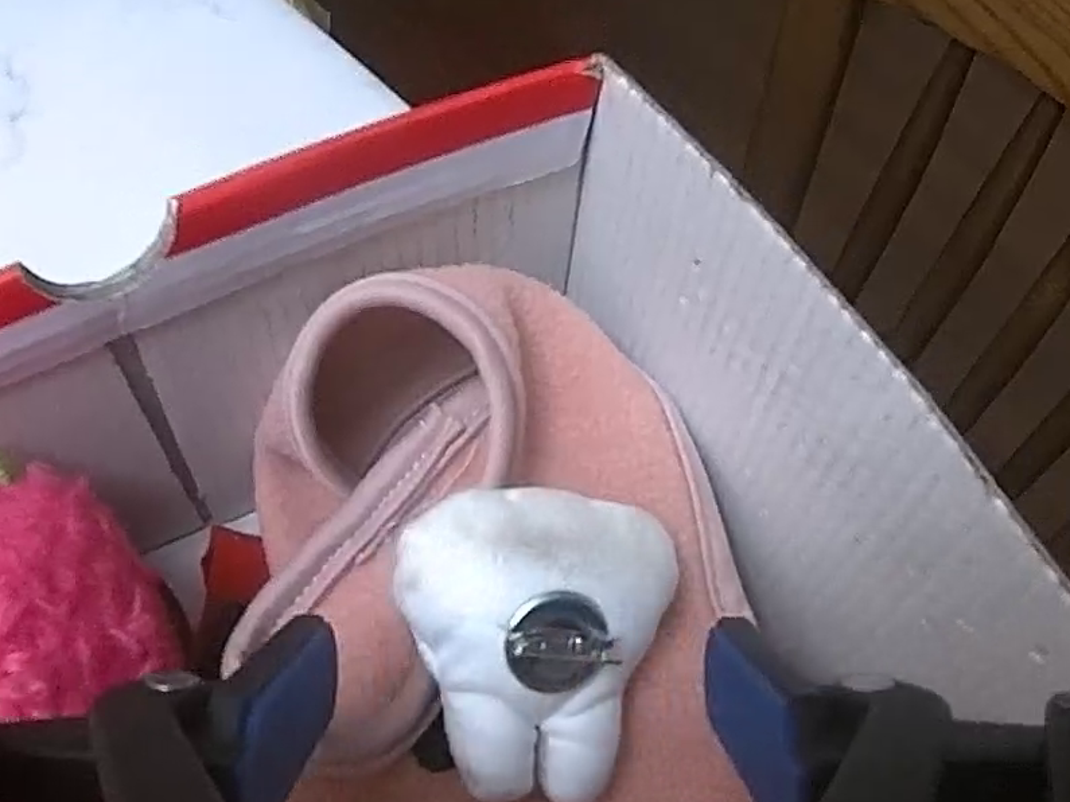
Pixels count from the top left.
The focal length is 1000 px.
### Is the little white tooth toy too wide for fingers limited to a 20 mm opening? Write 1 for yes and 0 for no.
1

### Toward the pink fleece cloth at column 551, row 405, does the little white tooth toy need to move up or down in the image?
Up

